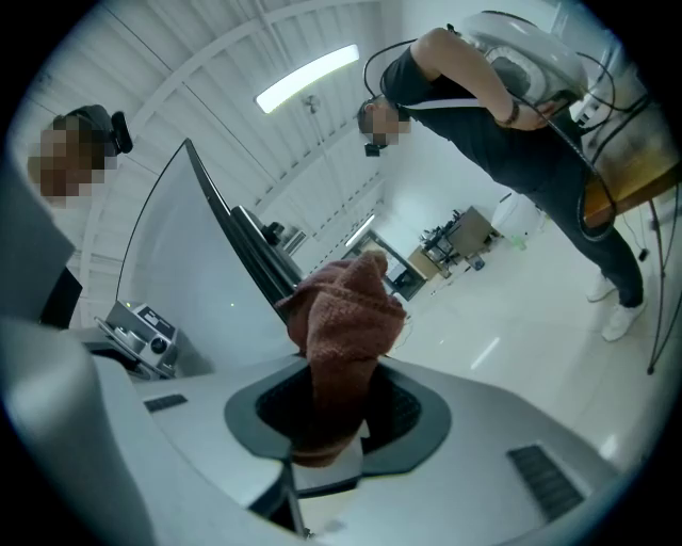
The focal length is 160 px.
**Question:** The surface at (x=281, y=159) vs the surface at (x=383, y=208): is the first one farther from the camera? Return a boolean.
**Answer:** False

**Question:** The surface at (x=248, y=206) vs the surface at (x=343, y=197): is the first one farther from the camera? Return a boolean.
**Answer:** False

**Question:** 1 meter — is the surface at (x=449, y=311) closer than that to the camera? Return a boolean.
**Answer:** False

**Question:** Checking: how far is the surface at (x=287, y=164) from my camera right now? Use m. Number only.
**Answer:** 1.86

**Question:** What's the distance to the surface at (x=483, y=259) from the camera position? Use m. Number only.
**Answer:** 2.06

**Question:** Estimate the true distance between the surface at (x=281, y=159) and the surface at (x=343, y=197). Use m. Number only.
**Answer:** 1.83

